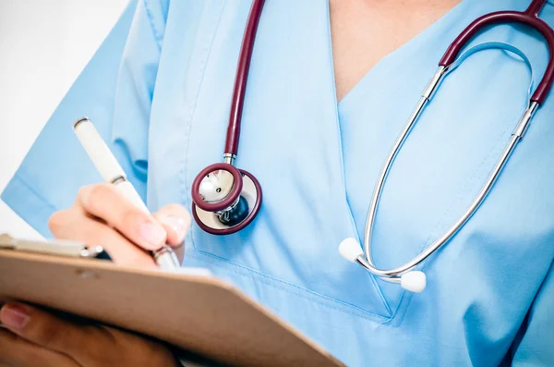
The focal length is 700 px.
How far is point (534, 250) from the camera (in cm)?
44.1
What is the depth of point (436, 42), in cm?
49.5
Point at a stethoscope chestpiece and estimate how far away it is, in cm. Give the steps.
Position in the image: (224, 199)
Opposite edges: (203, 229), (245, 171)
Size in pixels = sqrt((245 - 203)^2 + (229 - 171)^2) = 72 px
True size: about 4.9 cm
Depth = focal length * true size / size in pixels = 700 * 4.9 / 72 = 47.6 cm
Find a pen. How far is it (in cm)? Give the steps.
Position in the image: (117, 180)
Opposite edges: (78, 119), (174, 267)
Size in pixels = sqrt((174 - 78)^2 + (267 - 119)^2) = 176 px
True size: about 10.9 cm
Depth = focal length * true size / size in pixels = 700 * 10.9 / 176 = 43.4 cm
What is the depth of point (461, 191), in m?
0.46
